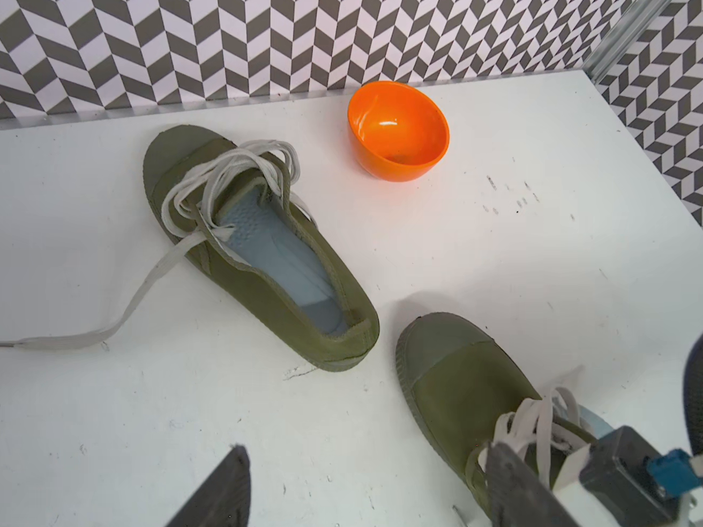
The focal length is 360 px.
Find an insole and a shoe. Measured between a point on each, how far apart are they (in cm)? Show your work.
Insole: pixel (264, 243), depth ≈ 29.0 cm
Shoe: pixel (476, 401), depth ≈ 28.0 cm
Gap across the image ≈ 20.1 cm
Depth gap = 29.0 − 28.0 = 1.0 cm
Total distance = √(gap across the image² + depth gap²) = √(20.1² + 1.0²) = 20.1 cm
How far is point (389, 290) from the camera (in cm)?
35.9
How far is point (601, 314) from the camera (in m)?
0.407
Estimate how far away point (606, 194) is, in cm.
50.1
